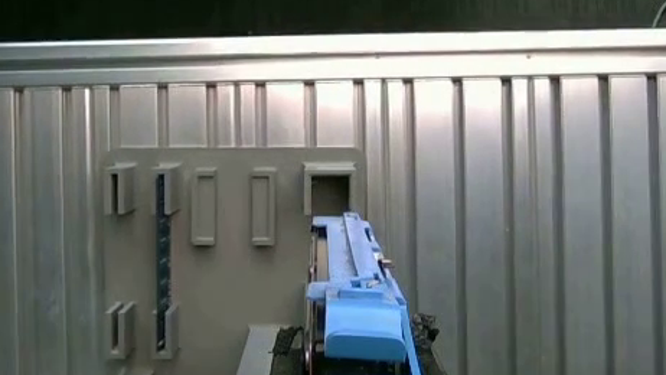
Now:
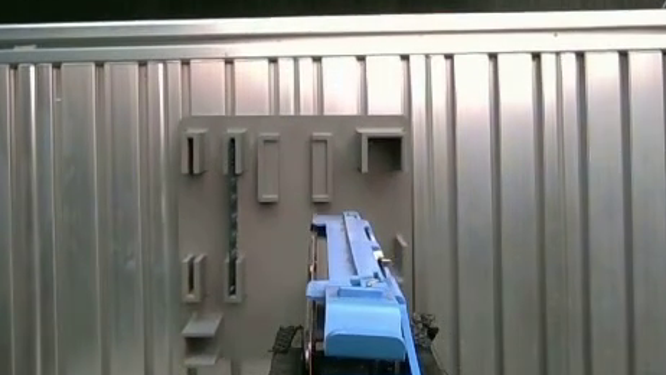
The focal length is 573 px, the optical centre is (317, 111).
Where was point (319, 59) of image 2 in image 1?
[263, 85]
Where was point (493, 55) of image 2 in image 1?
[457, 80]
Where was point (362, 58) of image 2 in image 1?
[311, 83]
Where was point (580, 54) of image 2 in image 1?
[555, 78]
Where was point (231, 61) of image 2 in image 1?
[165, 86]
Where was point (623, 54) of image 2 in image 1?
[603, 78]
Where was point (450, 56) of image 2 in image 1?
[409, 81]
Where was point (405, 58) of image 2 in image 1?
[359, 83]
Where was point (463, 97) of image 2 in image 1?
[423, 127]
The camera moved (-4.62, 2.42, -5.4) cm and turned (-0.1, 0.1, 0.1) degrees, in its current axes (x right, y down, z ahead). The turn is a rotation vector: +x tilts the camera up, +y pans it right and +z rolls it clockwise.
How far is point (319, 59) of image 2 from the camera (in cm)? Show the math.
Same point in image 1: (263, 85)
Lens distortion: small
Without the rotation = (263, 85) rotated by (0.1, -0.1, -0.1) degrees = (262, 84)
Parallax in x = 262 - 319 = -57 px
Pixels from centre = 262 - 317 = -55 px
Depth = (focal length · move right - pixels from centre · move ahead) / parallax = (573 · (-4.62) - (-55) · (-5.4)) / (-57) = (-2647.26 - 297) / (-57) = -2944.26 / (-57) = 51.7 cm
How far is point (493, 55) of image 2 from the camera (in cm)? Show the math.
Same point in image 1: (457, 80)
Lens distortion: small
Without the rotation = (457, 80) rotated by (0.1, -0.1, -0.1) degrees = (456, 79)
Parallax in x = 456 - 493 = -37 px
Pixels from centre = 456 - 317 = 139 px
Depth = (focal length · move right - pixels from centre · move ahead) / parallax = (573 · (-4.62) - 139 · (-5.4)) / (-37) = (-2647.26 - (-750.6)) / (-37) = -1896.66 / (-37) = 51.3 cm
